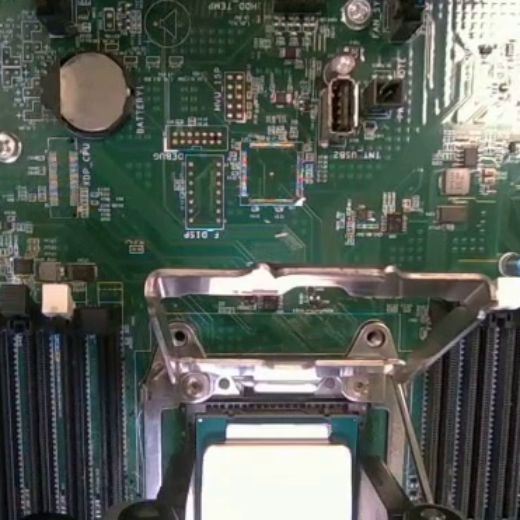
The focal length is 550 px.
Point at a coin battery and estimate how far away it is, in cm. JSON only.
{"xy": [91, 90], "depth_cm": 14.3}
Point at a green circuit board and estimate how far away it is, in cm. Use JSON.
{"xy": [203, 181], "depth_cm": 15.1}
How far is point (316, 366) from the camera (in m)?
0.152
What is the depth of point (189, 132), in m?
0.149
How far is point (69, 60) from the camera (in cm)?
14.2
